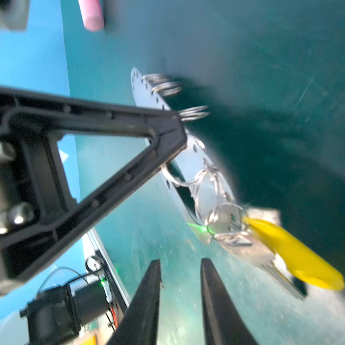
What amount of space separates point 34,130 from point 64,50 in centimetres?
54.9

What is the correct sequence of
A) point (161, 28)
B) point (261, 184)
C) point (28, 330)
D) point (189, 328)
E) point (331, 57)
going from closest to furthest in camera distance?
1. point (331, 57)
2. point (261, 184)
3. point (161, 28)
4. point (189, 328)
5. point (28, 330)

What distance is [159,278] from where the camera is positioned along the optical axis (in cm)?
9.1

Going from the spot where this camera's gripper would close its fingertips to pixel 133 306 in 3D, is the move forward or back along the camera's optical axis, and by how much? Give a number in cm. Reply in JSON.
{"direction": "back", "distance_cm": 2.8}

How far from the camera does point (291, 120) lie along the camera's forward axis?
8.5 centimetres

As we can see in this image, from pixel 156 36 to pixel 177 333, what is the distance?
272 millimetres

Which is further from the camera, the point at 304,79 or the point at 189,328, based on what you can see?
the point at 189,328

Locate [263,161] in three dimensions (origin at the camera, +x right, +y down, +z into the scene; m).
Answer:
(0.048, -0.006, 0.100)

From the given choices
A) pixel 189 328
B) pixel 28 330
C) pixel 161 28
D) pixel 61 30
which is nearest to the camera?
pixel 161 28

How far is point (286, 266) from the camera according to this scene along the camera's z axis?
9.4 centimetres

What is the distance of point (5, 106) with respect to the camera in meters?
0.068

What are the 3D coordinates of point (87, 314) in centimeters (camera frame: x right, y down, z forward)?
(-15.6, 24.2, 38.1)

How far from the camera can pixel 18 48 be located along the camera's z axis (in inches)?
17.95

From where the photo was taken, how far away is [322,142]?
77mm

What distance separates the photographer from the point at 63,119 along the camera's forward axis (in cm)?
7.6

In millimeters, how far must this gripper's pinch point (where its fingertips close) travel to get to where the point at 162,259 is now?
128

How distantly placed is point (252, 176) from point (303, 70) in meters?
0.053

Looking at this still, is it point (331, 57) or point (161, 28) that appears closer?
point (331, 57)

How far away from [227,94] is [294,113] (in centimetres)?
3.9

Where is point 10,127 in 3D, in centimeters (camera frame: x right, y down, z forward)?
(-5.5, -1.4, 6.7)

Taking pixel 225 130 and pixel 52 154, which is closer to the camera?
pixel 52 154

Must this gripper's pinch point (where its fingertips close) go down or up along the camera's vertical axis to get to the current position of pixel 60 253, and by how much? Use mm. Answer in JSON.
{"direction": "up", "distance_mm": 17}

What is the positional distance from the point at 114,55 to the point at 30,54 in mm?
384

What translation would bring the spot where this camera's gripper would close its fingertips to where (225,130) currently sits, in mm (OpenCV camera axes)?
(30, -67, 18)

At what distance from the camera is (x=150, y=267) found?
0.089 meters

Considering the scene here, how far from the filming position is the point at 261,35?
8.8 centimetres

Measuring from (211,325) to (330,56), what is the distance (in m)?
0.103
